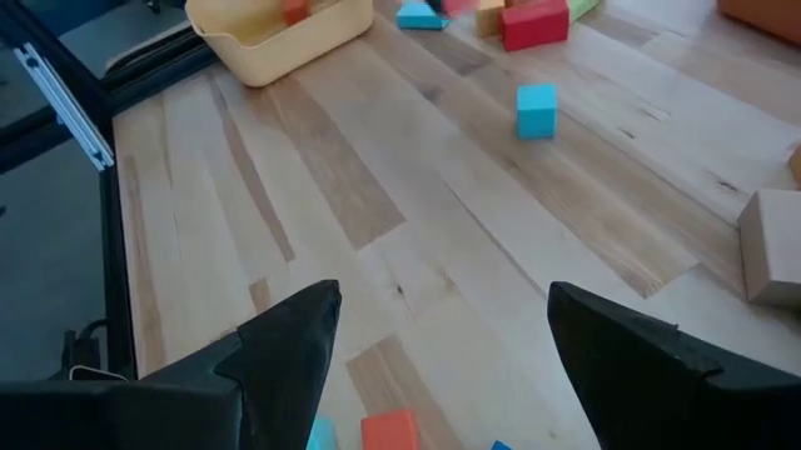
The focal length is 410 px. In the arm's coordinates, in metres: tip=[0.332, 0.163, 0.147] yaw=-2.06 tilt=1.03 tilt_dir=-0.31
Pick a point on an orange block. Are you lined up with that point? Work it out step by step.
Orange block: at (388, 429)
Spot straight below the gripper: (500, 416)
Gap right in the image ≈ -0.059 m
Gap up in the image ≈ -0.008 m
Image right, in the arm's axes = (cos(yaw), sin(yaw)) = (cos(-2.06), sin(-2.06)) = (-0.470, -0.883)
Image up, in the arm's axes = (-sin(yaw), cos(yaw)) = (0.883, -0.470)
Move = gap right × image right + gap up × image up = -0.059 × (-0.470, -0.883) + (-0.008) × (0.883, -0.470) = (0.021, 0.056) m
Goal = tip + move = (0.332, 0.163) + (0.021, 0.056) = (0.353, 0.219) m
Length of the move = √(0.021² + 0.056²) = 0.060 m
Lined up (within 0.02 m)? 0.060 ≥ 0.02, so no
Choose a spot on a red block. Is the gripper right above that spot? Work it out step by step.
Red block: at (535, 23)
Spot straight below the gripper: (500, 416)
Gap right in the image ≈ 0.082 m
Gap up in the image ≈ 0.344 m
Image right, in the arm's axes = (cos(yaw), sin(yaw)) = (cos(-2.06), sin(-2.06)) = (-0.470, -0.883)
Image up, in the arm's axes = (-sin(yaw), cos(yaw)) = (0.883, -0.470)
Move = gap right × image right + gap up × image up = 0.082 × (-0.470, -0.883) + 0.344 × (0.883, -0.470) = (0.265, -0.234) m
Goal = tip + move = (0.332, 0.163) + (0.265, -0.234) = (0.597, -0.071) m
Length of the move = √(0.265² + (-0.234)²) = 0.354 m
Lined up (within 0.02 m)? 0.354 ≥ 0.02, so no
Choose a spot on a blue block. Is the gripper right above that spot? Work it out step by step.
Blue block: at (538, 108)
Spot straight below the gripper: (500, 416)
Gap right in the image ≈ 0.061 m
Gap up in the image ≈ 0.215 m
Image right, in the arm's axes = (cos(yaw), sin(yaw)) = (cos(-2.06), sin(-2.06)) = (-0.470, -0.883)
Image up, in the arm's axes = (-sin(yaw), cos(yaw)) = (0.883, -0.470)
Move = gap right × image right + gap up × image up = 0.061 × (-0.470, -0.883) + 0.215 × (0.883, -0.470) = (0.161, -0.155) m
Goal = tip + move = (0.332, 0.163) + (0.161, -0.155) = (0.493, 0.008) m
Length of the move = √(0.161² + (-0.155)²) = 0.223 m
Lined up (within 0.02 m)? 0.223 ≥ 0.02, so no
